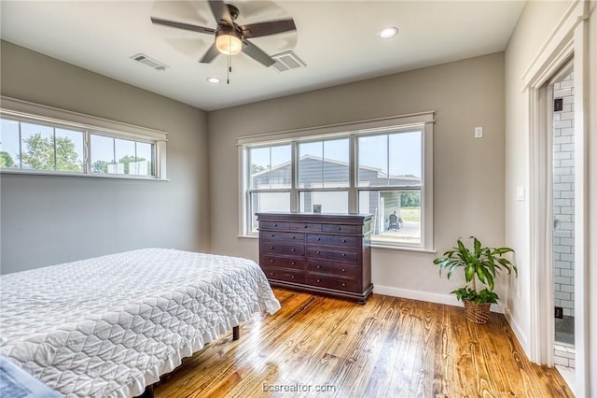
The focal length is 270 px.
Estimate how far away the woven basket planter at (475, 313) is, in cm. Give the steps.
Endpoints: (463, 304), (491, 304)
Physical span ≈ 27.1 cm
Apparent span = 491 - 463 = 28 px
Depth = focal length * physical span / apparent span = 270 * 27.1 / 28 = 261.3 cm
